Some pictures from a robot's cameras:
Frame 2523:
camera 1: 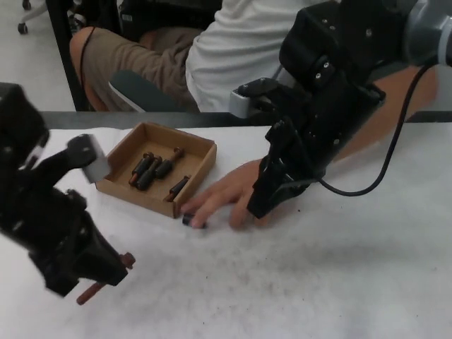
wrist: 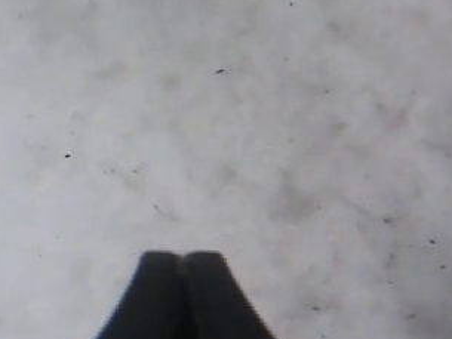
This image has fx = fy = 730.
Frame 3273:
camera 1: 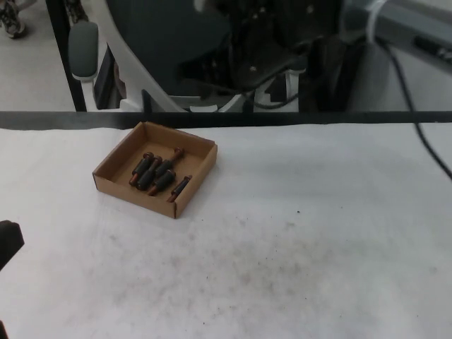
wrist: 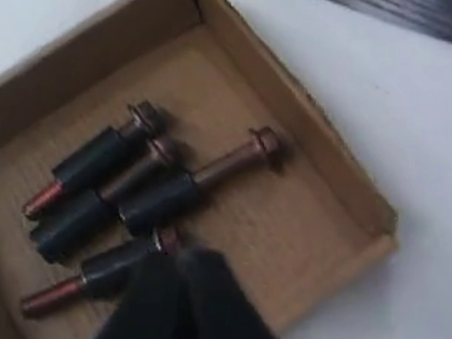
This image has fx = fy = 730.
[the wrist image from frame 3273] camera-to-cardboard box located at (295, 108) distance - 293 millimeters
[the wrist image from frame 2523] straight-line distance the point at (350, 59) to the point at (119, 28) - 87 millimeters
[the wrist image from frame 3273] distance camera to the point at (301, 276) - 300 millimeters
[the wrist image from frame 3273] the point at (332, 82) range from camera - 326 millimeters
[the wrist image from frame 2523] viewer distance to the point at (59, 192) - 280 millimeters
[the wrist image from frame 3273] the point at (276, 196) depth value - 312 millimeters
